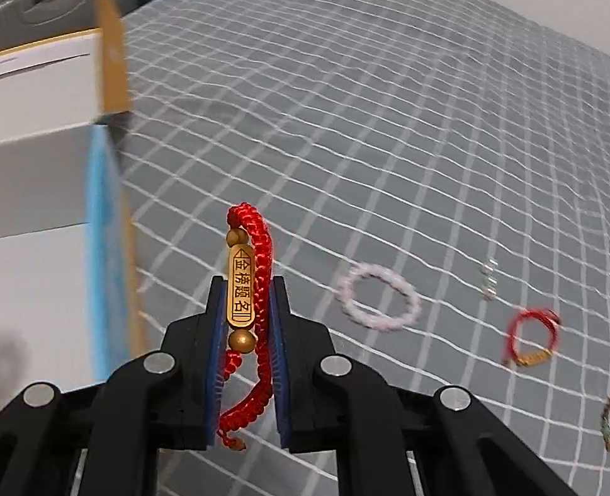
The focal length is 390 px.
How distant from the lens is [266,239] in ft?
0.405

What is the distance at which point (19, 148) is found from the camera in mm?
238

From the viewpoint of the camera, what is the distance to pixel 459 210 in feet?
1.424

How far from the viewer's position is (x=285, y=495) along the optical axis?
9.61 inches

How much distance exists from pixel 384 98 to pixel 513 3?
669 mm

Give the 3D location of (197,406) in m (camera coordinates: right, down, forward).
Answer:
(-0.020, 0.033, 0.072)

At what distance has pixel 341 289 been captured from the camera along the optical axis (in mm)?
350

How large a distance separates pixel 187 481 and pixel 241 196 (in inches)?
10.95

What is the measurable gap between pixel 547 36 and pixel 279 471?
108.8 centimetres

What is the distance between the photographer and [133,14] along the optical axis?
2.122 feet

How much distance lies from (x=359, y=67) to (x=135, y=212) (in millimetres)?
454

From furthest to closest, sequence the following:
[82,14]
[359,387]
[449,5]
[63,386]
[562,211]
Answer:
[449,5], [82,14], [562,211], [63,386], [359,387]

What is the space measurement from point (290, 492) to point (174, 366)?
0.754ft

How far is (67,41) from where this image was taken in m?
0.382

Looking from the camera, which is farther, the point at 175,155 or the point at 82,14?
the point at 82,14

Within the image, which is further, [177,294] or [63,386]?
[177,294]

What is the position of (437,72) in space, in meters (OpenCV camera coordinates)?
(0.256, -0.314, 0.640)

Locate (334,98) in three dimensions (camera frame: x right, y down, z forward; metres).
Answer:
(0.047, -0.218, 0.540)

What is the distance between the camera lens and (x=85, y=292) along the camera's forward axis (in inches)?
11.83

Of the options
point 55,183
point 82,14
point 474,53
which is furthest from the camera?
point 474,53

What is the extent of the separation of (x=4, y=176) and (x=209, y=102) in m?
0.304

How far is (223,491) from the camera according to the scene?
23.7 cm

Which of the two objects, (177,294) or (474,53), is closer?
(177,294)
